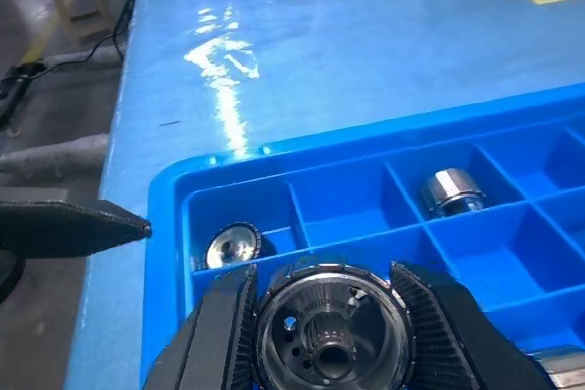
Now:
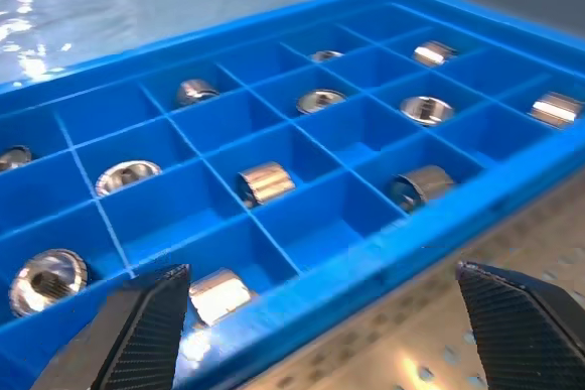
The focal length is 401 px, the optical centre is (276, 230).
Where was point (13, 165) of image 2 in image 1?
[235, 244]
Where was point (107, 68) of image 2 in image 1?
[356, 143]
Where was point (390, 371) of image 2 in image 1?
out of view
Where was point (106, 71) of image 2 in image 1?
[354, 146]
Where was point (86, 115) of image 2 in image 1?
[316, 190]
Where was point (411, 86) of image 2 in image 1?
out of view
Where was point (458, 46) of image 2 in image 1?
out of view
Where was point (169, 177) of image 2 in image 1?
hidden
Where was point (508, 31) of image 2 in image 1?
out of view
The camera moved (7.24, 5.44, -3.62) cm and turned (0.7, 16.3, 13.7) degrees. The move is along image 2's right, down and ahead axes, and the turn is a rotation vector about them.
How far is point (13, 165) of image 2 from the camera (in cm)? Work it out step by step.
Match in image 1: (235, 244)
Lens distortion: small
Without the rotation = (235, 244) rotated by (-0.7, -16.3, -13.7) degrees = (120, 274)
Shift in y = 274 - 165 = 109 px
Pixels from centre = 274 - 230 = 44 px
Depth = (focal length * move down - pixels from centre * move ahead) / shift = (401 * 5.44 - 44 * (-3.62)) / 109 = (2181.44 - (-159.28)) / 109 = 2340.72 / 109 = 21.5 cm
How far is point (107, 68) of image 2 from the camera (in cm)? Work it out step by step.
Match in image 1: (356, 143)
Lens distortion: small
Without the rotation = (356, 143) rotated by (-0.7, -16.3, -13.7) degrees = (220, 146)
Shift in x = 220 - 107 = 113 px
Pixels from centre = 220 - 276 = -56 px
Depth = (focal length * move right - pixels from centre * move ahead) / shift = (401 * 7.24 - (-56) * (-3.62)) / 113 = (2903.24 - 202.72) / 113 = 2700.52 / 113 = 23.9 cm
